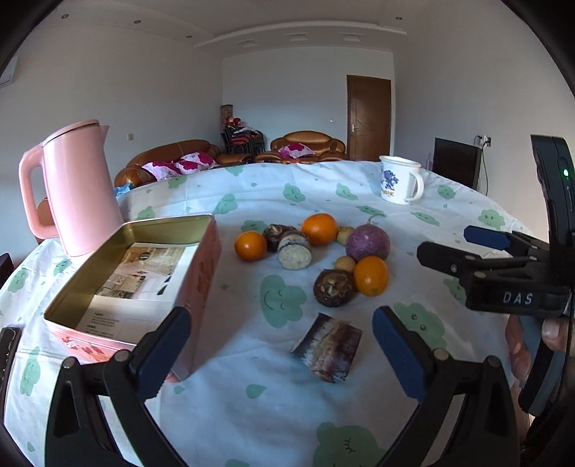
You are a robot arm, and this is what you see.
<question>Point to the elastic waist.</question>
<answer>no elastic waist visible</answer>
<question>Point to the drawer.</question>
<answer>not visible</answer>
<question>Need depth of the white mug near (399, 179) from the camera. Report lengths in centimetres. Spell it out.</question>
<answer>forty centimetres</answer>
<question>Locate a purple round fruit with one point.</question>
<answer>(368, 242)</answer>
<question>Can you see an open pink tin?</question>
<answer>yes</answer>
